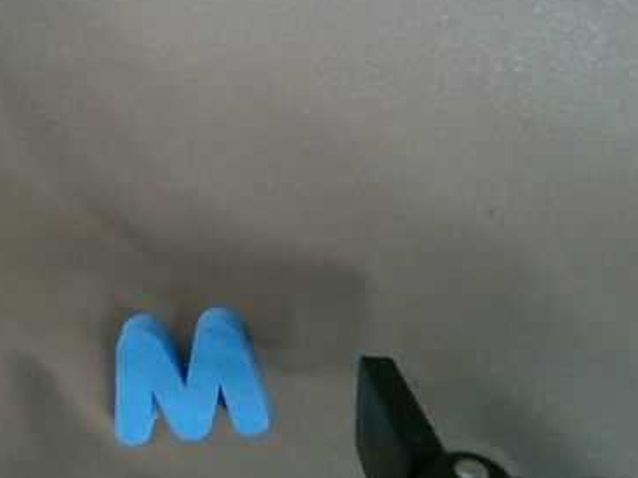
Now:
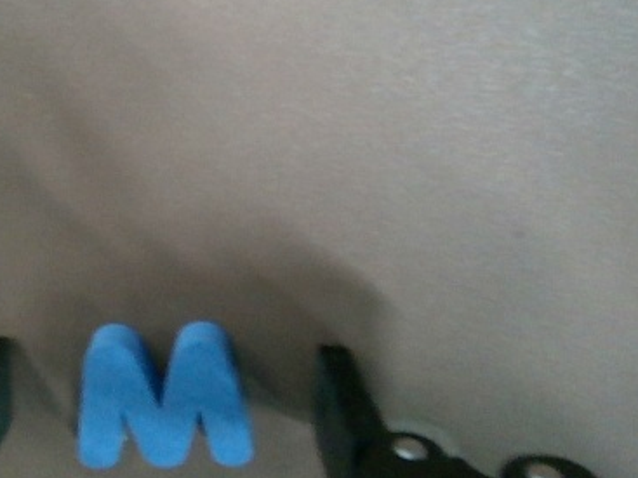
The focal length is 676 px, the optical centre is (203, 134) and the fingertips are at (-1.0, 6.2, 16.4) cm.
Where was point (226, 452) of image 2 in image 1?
[246, 423]
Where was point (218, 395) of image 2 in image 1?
[235, 372]
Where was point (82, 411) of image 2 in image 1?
[117, 394]
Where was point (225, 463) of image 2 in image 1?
[245, 433]
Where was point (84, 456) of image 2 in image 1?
[121, 434]
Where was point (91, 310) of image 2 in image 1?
[119, 299]
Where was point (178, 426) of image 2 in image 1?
[202, 402]
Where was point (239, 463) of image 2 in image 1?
[257, 432]
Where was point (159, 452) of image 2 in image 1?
[186, 427]
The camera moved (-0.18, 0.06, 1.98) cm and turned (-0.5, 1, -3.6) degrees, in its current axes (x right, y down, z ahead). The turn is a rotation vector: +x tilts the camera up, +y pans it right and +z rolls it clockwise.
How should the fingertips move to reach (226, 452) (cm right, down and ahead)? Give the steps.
Match in image 1: (246, 423)
Lens distortion: small
Without the rotation = (246, 423) rotated by (0.5, -1, 3.6) degrees = (216, 418)
Parallax in y = 418 − 452 = -34 px
Pixels from centre = 418 − 134 = 284 px
Depth = (focal length × move down − pixels from centre × move ahead) / parallax = (676 × 0.06 − 284 × 1.98) / (-34) = (40.56 − 562.32) / (-34) = -521.76 / (-34) = 15.3 cm
Right of the camera = (x − centre x) × depth / focal length = (226 − 203) × 15.3 / 676 = 0.5 cm
Down from the camera = (y − centre y) × depth / focal length = (452 − 134) × 15.3 / 676 = 7.2 cm
From the fingertips = (right, down, depth) − fingertips = (0.5, 7.2, 15.3) − (-1.0, 6.2, 16.4) = (1.5, 1.0, -1.1) cm
Would closing now pinch that exact spot? yes
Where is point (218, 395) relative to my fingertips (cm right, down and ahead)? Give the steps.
Match in image 1: (235, 372)
Lens distortion: small
Without the rotation = (235, 372) rotated by (0.5, -1, 3.6) degrees = (208, 366)
Parallax in y = 366 − 395 = -29 px
Pixels from centre = 366 − 134 = 232 px
Depth = (focal length × move down − pixels from centre × move ahead) / parallax = (676 × 0.06 − 232 × 1.98) / (-29) = (40.56 − 459.36) / (-29) = -418.8 / (-29) = 14.4 cm
Right of the camera = (x − centre x) × depth / focal length = (218 − 203) × 14.4 / 676 = 0.3 cm
Down from the camera = (y − centre y) × depth / focal length = (395 − 134) × 14.4 / 676 = 5.6 cm
From the fingertips = (right, down, depth) − fingertips = (0.3, 5.6, 14.4) − (-1.0, 6.2, 16.4) = (1.3, -0.6, -2.0) cm
Would closing now pinch that exact spot? yes
